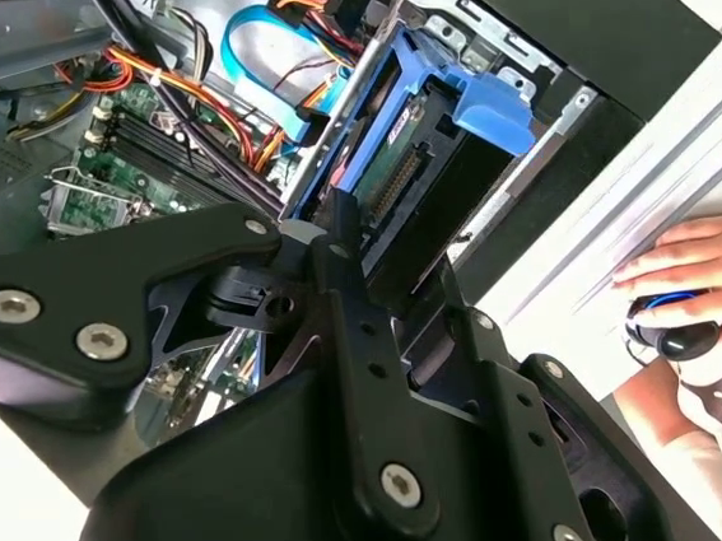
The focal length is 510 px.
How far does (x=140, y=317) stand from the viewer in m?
0.07

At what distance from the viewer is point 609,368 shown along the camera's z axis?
1.574ft

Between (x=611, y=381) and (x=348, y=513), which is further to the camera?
(x=611, y=381)

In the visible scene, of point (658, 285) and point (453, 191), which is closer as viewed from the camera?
point (453, 191)

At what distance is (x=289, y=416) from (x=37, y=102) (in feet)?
1.30

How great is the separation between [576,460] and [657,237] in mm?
366

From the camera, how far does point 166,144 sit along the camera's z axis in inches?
14.41

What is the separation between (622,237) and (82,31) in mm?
410

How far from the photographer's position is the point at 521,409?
90mm

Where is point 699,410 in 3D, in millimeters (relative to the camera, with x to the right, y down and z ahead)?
(382, 158, 576)

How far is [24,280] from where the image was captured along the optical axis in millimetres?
69

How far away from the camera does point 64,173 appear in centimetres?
37.6

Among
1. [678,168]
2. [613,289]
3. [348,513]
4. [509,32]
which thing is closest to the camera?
[348,513]

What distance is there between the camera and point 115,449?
0.07m

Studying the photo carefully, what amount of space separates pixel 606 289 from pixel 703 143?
132 mm

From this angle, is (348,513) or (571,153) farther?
(571,153)

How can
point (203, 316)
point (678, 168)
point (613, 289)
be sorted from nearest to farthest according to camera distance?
point (203, 316)
point (678, 168)
point (613, 289)

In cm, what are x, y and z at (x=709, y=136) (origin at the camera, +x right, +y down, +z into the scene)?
(25.0, -9.6, 36.6)

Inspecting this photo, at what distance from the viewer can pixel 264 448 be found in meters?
0.07

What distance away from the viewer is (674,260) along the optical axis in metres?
0.38

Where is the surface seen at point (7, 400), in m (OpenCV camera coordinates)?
(-0.045, 0.017, 0.062)

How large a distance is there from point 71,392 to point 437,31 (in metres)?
0.18

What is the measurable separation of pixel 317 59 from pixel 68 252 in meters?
0.31
